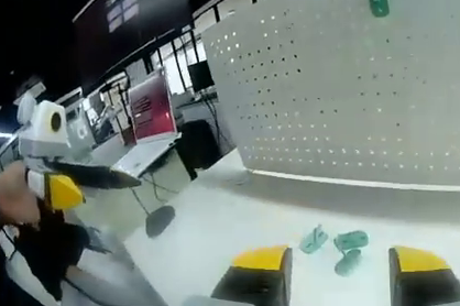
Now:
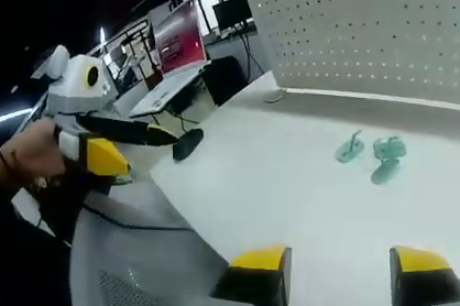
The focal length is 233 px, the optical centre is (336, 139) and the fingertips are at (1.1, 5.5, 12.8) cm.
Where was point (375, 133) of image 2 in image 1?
[338, 224]
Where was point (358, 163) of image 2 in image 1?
[321, 255]
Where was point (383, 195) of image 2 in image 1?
[349, 286]
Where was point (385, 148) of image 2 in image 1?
[347, 240]
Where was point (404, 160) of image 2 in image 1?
[366, 250]
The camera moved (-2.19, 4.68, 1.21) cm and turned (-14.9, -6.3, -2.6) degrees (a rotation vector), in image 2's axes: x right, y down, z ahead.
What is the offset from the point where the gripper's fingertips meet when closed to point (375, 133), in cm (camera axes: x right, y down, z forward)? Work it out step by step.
Match in image 1: (338, 224)
Lens distortion: too large to triangulate
Estimated depth ≈ 37.0 cm
Right of the camera = (x - centre x) · depth / focal length = (375 - 336) · 37.0 / 233 = 6.2 cm
Down from the camera = (y - centre y) · depth / focal length = (133 - 139) · 37.0 / 233 = -1.0 cm
From the fingertips = (right, down, depth) - fingertips = (6.2, -1.0, 37.0) - (1.1, 5.5, 12.8) = (5.1, -6.5, 24.2) cm
Between the fingers? no
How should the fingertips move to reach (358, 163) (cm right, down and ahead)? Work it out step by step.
Match in image 1: (321, 255)
Lens distortion: too large to triangulate
Estimated depth ≈ 32.8 cm
Right of the camera = (x - centre x) · depth / focal length = (358 - 336) · 32.8 / 233 = 3.1 cm
Down from the camera = (y - centre y) · depth / focal length = (163 - 139) · 32.8 / 233 = 3.4 cm
From the fingertips = (right, down, depth) - fingertips = (3.1, 3.4, 32.8) - (1.1, 5.5, 12.8) = (2.0, -2.1, 20.0) cm
Between the fingers? no
